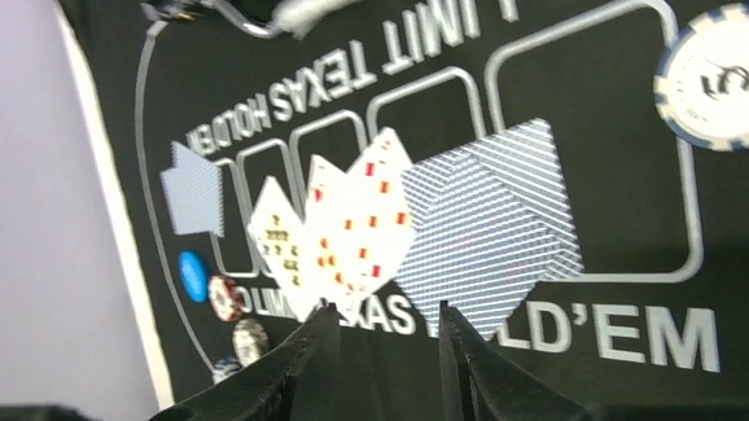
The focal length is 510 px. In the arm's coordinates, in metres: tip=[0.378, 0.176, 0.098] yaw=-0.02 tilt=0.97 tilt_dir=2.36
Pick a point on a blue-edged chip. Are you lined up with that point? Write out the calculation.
Blue-edged chip: pixel (726, 79)
Going straight down, the gripper lands at: (548, 259)
Offset right in the picture ≈ 0.058 m
Offset up in the picture ≈ 0.067 m
Picture right, in the arm's axes = (cos(yaw), sin(yaw)) = (cos(-0.02), sin(-0.02)) = (1.000, -0.020)
Picture up, in the arm's axes = (-sin(yaw), cos(yaw)) = (0.020, 1.000)
Move = offset right × picture right + offset up × picture up = 0.058 × (1.000, -0.020) + 0.067 × (0.020, 1.000) = (0.059, 0.066) m
New position = tip + move = (0.378, 0.176) + (0.059, 0.066) = (0.437, 0.242) m
Length of the move = √(0.059² + 0.066²) = 0.089 m
Lined up (within 0.02 m)? 0.089 ≥ 0.02, so no
